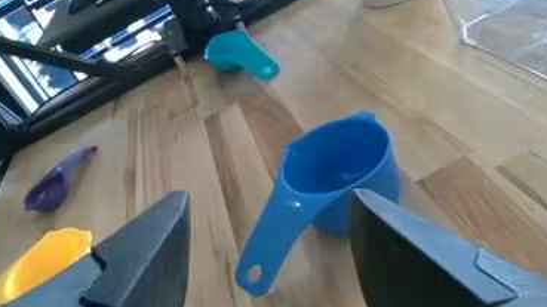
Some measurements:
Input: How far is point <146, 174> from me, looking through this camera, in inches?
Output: 19.9 inches
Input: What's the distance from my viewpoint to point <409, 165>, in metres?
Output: 0.355 metres
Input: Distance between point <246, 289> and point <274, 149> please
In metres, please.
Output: 0.178 metres
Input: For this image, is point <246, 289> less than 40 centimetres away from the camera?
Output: yes
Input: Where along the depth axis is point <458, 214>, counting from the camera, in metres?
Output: 0.305 metres
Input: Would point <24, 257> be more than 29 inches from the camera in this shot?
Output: no
